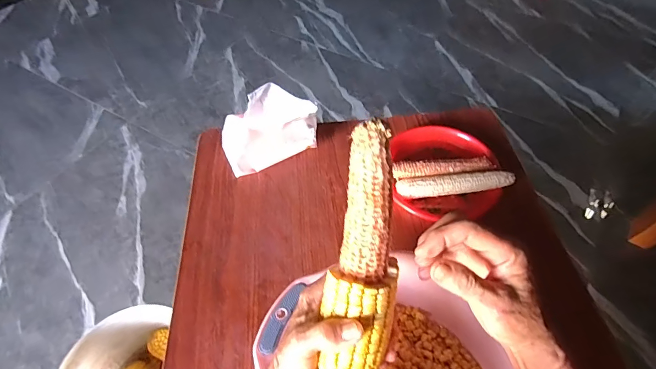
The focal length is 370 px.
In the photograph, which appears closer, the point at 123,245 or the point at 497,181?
the point at 497,181

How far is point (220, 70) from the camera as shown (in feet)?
5.38

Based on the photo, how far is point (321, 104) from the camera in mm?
1504

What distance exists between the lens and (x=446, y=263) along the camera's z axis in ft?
0.90

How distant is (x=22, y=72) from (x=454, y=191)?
184.4 cm

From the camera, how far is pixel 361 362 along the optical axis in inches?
11.47

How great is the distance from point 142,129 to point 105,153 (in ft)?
0.50

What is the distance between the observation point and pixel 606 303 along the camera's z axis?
0.97 meters

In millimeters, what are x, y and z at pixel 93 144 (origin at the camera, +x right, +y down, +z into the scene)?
(-842, -143, 1332)

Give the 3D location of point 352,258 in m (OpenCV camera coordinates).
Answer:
(0.019, 0.057, 0.289)

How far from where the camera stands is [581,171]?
1.55m

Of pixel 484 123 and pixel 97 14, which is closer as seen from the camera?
pixel 484 123

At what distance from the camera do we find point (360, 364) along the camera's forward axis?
0.29 m

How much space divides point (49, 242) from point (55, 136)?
0.48 meters

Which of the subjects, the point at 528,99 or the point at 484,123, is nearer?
the point at 484,123

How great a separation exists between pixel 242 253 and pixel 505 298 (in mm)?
397

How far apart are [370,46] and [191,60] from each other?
2.792ft

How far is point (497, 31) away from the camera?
1917 millimetres

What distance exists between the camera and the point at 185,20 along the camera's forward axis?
6.305 ft

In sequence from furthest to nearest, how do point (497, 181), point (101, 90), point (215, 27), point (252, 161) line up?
point (215, 27)
point (101, 90)
point (252, 161)
point (497, 181)

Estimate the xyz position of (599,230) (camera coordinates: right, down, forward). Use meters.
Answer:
(0.876, 0.149, 1.200)

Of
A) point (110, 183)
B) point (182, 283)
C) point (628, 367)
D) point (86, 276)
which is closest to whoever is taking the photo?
point (182, 283)

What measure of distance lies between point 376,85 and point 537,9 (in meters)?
1.31
